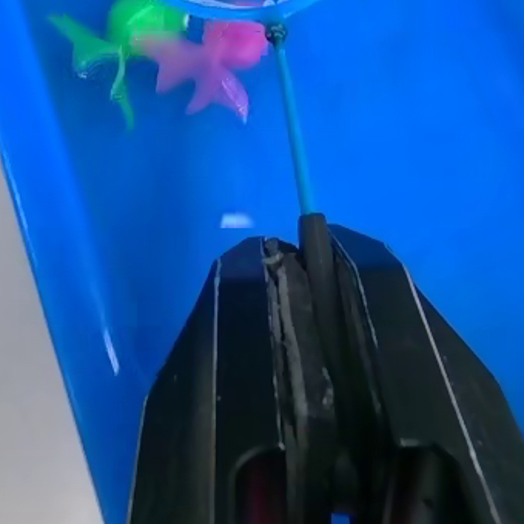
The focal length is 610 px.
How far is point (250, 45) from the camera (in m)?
0.17
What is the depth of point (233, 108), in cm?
17.4
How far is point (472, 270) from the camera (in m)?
0.17
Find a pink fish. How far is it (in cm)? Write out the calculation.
Pixel: (235, 45)
Endpoints: (204, 30), (204, 108)
Span in the image = 108 - 30 = 78 px
Physical span ≈ 2.2 cm
Depth = focal length * physical span / span in the image = 610 * 2.2 / 78 = 17.2 cm
